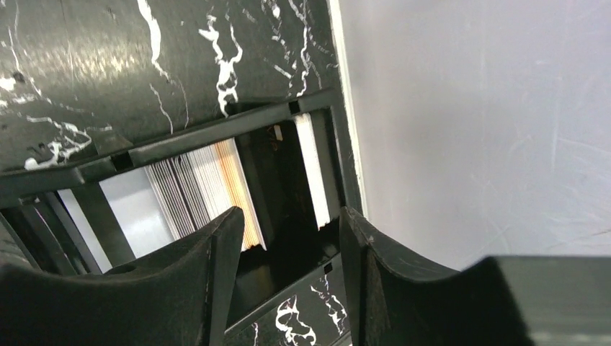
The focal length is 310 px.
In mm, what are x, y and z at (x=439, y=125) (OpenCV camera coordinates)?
(117, -44, 271)

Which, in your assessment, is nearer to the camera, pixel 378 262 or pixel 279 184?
pixel 378 262

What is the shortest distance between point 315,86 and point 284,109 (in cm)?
11.3

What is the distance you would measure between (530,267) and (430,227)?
0.31m

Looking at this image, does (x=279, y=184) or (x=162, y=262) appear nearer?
(x=162, y=262)

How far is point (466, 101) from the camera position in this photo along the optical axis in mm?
243

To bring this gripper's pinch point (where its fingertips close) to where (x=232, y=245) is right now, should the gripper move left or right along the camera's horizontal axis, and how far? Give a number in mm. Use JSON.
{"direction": "left", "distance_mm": 20}

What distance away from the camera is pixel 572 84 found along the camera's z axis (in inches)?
7.29

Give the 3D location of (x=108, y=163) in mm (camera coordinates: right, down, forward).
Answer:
(-83, -5, 130)

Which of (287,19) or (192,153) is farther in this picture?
(287,19)

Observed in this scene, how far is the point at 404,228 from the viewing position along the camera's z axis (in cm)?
36.1

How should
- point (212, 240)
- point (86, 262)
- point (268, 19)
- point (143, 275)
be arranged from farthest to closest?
point (268, 19) → point (86, 262) → point (212, 240) → point (143, 275)

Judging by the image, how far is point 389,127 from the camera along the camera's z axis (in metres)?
0.32

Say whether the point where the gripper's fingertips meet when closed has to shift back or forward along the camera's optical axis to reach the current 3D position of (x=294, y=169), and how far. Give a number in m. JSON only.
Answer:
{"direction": "forward", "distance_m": 0.071}

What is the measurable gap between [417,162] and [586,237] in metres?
0.14

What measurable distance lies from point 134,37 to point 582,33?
0.855ft

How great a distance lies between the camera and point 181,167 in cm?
18.8

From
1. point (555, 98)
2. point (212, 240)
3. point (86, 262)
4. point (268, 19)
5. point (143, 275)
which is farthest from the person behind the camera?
point (268, 19)

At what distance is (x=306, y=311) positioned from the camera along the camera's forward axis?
322 mm

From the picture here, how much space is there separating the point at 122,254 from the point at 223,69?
13.8 cm

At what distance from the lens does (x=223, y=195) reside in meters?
0.21

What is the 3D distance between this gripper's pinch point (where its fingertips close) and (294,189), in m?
0.08

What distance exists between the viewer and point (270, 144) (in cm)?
23.1

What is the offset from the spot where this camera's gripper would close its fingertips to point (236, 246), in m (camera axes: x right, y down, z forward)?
(-0.020, 0.011, -0.023)

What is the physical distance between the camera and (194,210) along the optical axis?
0.650 feet

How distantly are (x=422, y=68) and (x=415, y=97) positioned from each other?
0.089 ft

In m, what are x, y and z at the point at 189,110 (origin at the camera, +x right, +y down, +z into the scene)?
(-0.081, -0.045, 0.216)
